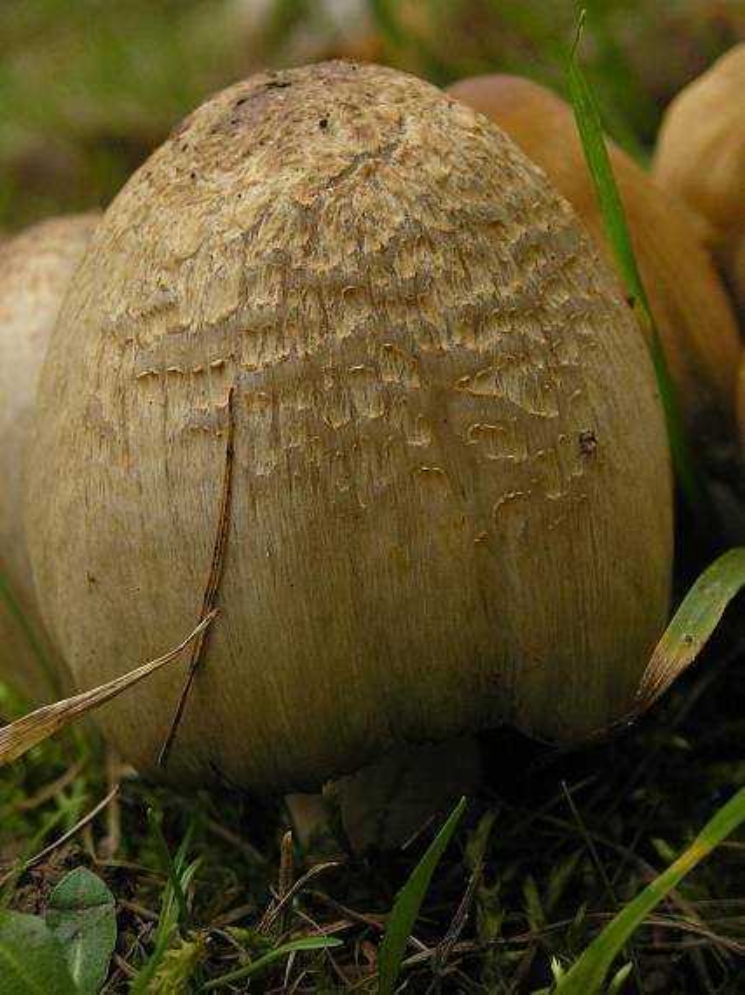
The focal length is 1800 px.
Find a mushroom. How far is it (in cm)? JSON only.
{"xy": [346, 440], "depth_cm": 14.5}
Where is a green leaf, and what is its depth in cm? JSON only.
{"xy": [630, 273], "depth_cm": 16.9}
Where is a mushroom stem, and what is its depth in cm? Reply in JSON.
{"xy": [393, 795], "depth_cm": 17.0}
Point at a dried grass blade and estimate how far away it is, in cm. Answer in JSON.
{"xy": [213, 573], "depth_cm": 14.6}
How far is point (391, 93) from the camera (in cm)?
15.8
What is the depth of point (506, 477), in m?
0.15
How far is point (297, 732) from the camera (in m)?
0.15
